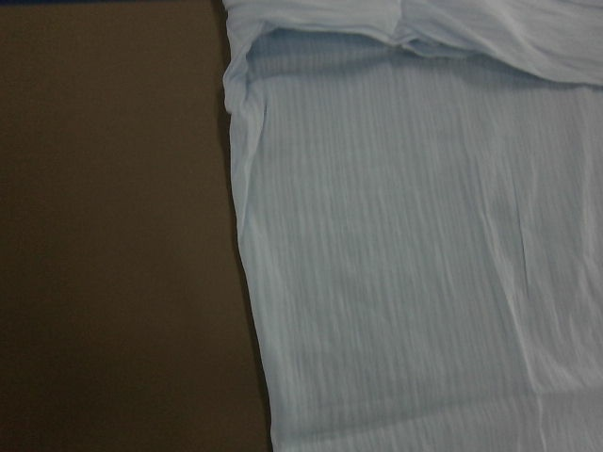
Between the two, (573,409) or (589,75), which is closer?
(573,409)

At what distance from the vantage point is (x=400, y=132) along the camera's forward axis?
0.269m

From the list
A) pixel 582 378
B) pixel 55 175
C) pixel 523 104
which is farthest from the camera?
pixel 523 104

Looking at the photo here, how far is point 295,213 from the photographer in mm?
247

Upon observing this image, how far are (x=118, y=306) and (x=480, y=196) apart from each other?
21.6cm

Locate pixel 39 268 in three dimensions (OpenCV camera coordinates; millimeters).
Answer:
(-133, 20, 222)

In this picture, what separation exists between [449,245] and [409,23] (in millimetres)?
149

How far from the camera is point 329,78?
269mm

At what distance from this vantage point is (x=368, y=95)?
0.890 feet

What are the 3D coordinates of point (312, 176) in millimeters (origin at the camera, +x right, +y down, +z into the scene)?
(6, -30, 253)

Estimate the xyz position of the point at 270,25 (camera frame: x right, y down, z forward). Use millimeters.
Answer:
(-19, -125, 271)

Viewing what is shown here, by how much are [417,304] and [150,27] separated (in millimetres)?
227

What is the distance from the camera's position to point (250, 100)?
257 millimetres

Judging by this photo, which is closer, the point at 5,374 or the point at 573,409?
the point at 5,374

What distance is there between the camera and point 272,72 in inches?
10.39

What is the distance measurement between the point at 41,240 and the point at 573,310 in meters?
0.304

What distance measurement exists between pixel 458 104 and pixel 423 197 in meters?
0.068

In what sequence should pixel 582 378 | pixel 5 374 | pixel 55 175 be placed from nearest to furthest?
pixel 5 374 < pixel 55 175 < pixel 582 378

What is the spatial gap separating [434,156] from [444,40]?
0.084 meters

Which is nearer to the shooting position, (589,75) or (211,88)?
(211,88)

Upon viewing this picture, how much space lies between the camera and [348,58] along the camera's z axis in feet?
0.900

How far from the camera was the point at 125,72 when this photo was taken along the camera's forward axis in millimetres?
253

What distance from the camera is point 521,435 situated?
244mm
